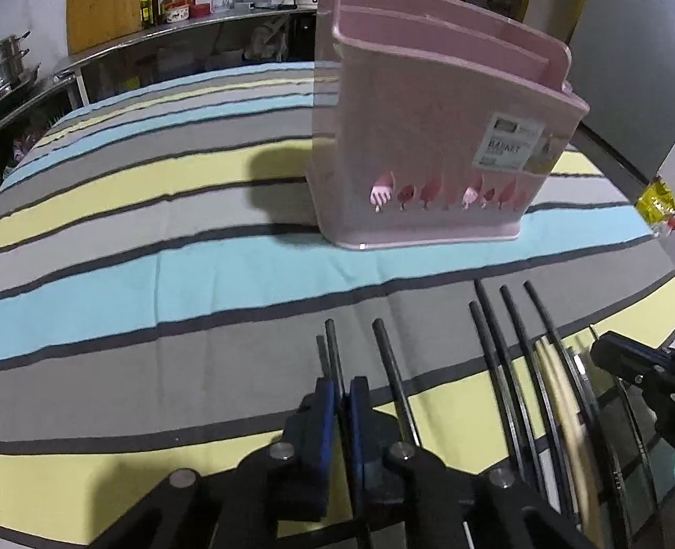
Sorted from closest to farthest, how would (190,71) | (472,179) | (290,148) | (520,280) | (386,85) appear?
(386,85)
(472,179)
(520,280)
(290,148)
(190,71)

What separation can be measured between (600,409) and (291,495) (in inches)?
7.12

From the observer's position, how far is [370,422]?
0.090 meters

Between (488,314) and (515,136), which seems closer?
(515,136)

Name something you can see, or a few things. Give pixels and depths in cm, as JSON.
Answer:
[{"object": "black chopstick", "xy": [332, 358], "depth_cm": 13.5}, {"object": "striped table", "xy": [135, 268], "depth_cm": 15.5}]

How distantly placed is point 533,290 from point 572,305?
0.036 metres

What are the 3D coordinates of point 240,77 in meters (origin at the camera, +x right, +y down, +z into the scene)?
(-0.131, -0.274, 0.372)

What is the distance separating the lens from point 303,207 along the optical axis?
0.642 ft

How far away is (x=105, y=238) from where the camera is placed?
0.166 metres

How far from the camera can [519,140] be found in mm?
139

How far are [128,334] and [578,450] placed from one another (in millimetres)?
239

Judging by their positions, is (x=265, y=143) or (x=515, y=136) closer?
(x=515, y=136)

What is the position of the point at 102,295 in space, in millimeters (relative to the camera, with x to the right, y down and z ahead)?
(-129, 9, 142)

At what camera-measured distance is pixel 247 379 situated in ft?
0.420

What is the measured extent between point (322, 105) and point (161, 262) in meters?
0.120

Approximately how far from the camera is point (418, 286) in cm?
16.7

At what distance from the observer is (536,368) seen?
143 mm

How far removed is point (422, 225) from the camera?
0.180m
